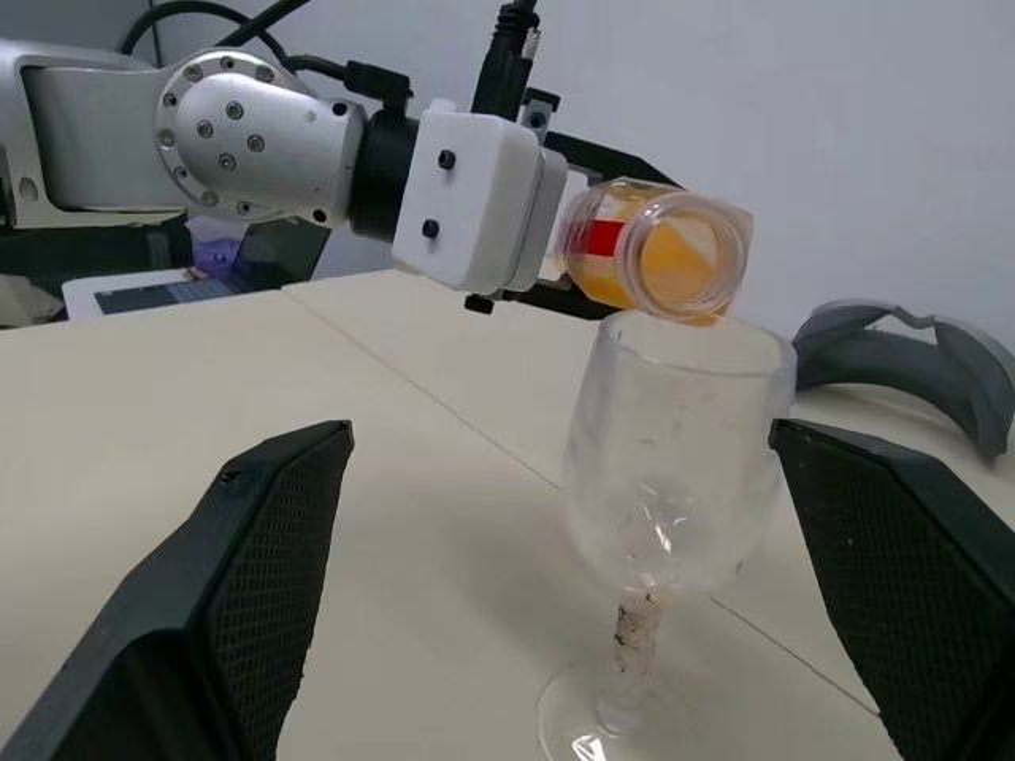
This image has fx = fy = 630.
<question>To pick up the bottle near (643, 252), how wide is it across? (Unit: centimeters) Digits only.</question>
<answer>3.4</answer>
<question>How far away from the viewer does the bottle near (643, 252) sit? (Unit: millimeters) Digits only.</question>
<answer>168</answer>
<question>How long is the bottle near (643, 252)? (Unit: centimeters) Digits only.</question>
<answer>5.5</answer>
